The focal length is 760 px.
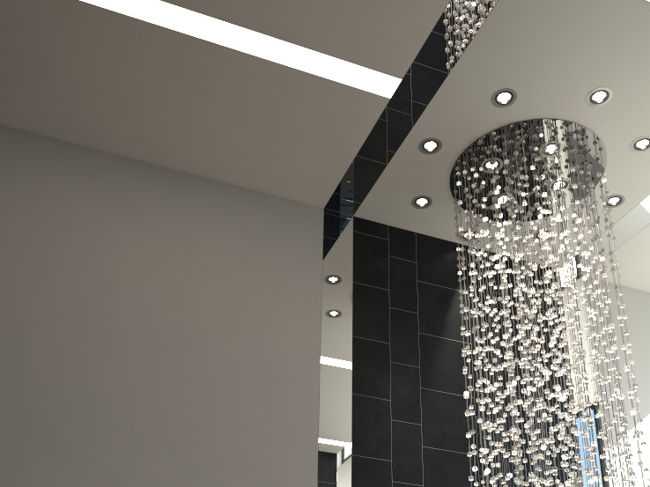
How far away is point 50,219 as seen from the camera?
6.26 m

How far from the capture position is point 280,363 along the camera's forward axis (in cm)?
630

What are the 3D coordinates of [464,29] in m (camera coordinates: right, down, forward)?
(0.96, -1.43, 5.80)

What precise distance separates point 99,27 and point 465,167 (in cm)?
311

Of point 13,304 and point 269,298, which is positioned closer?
point 13,304

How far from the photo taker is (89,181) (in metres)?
6.59

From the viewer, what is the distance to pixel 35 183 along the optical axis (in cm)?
639

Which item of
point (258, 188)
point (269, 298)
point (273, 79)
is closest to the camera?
point (273, 79)

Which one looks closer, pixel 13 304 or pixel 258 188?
pixel 13 304

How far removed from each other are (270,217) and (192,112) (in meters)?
1.17

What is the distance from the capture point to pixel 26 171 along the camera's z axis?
21.1 ft

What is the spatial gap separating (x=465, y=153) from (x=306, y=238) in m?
1.55

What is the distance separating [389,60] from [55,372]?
11.0ft

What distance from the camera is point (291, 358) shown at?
250 inches

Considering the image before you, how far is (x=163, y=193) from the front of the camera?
268 inches

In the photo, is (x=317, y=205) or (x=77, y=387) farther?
(x=317, y=205)

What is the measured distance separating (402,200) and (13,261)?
11.2ft

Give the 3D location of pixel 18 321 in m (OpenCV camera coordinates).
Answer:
(-2.30, 0.57, 5.67)

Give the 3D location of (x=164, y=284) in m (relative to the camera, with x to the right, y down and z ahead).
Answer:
(-1.32, 0.33, 6.31)

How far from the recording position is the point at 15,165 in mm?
6413

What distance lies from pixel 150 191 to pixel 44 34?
1437 mm

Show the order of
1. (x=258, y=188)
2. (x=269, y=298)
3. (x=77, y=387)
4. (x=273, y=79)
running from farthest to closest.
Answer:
(x=258, y=188)
(x=269, y=298)
(x=273, y=79)
(x=77, y=387)

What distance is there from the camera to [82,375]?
5615 mm
